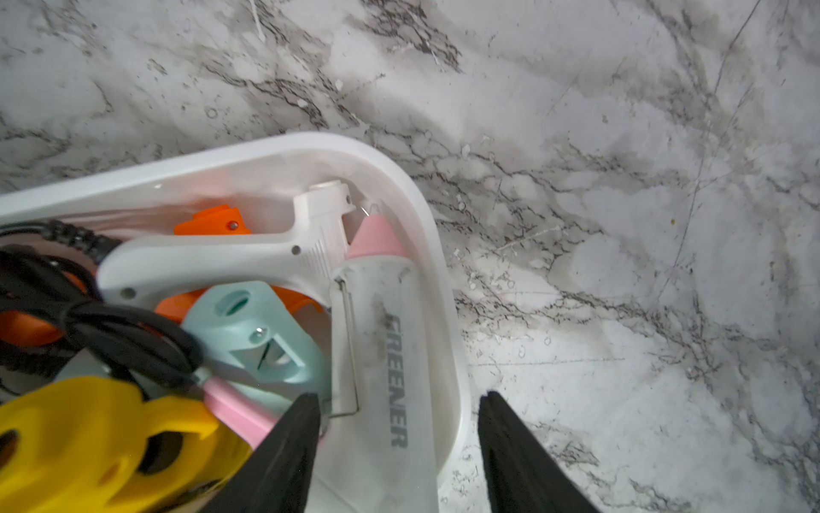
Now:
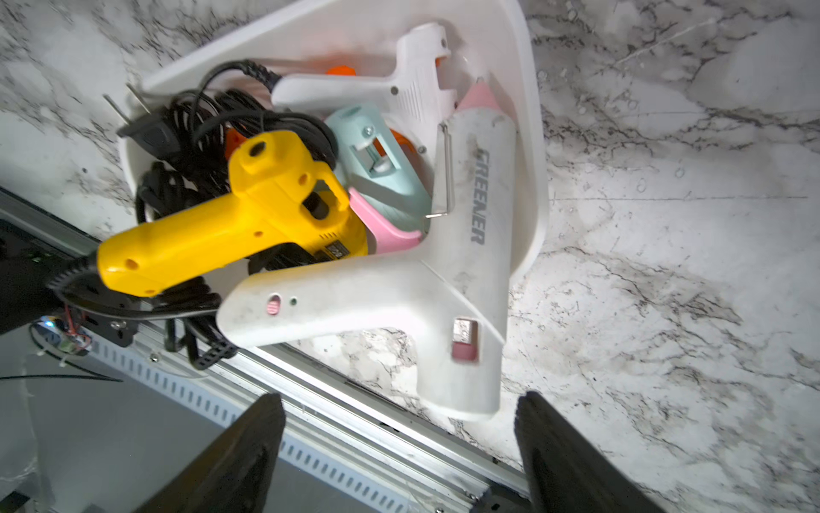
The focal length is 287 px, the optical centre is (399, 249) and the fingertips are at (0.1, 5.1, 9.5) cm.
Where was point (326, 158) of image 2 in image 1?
[178, 383]
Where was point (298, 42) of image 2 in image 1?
[154, 195]
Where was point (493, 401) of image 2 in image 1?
out of view
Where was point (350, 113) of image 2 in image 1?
[230, 311]
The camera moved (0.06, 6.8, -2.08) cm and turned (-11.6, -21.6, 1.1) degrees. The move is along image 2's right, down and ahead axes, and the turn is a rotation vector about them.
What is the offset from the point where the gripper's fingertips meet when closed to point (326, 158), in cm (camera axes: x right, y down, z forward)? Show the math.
Match in image 1: (178, 383)
Lens distortion: small, but non-square pixels can throw off triangulation
Depth ≈ 14.4 cm
Right of the camera ≈ -3.6 cm
Down from the camera ≈ -4.2 cm
Offset = (right, down, depth) − fingertips = (-3.6, -4.2, 14.4) − (0.1, 5.1, 9.5) = (-3.7, -9.3, 4.9) cm
Between the fingers? no
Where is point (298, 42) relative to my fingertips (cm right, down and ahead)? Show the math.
Match in image 1: (154, 195)
Lens distortion: small, but non-square pixels can throw off triangulation
Depth ≈ 16.0 cm
Right of the camera ≈ -5.7 cm
Down from the camera ≈ -10.7 cm
Offset = (right, down, depth) − fingertips = (-5.7, -10.7, 16.0) − (0.1, 5.1, 9.5) = (-5.8, -15.8, 6.5) cm
Between the fingers? no
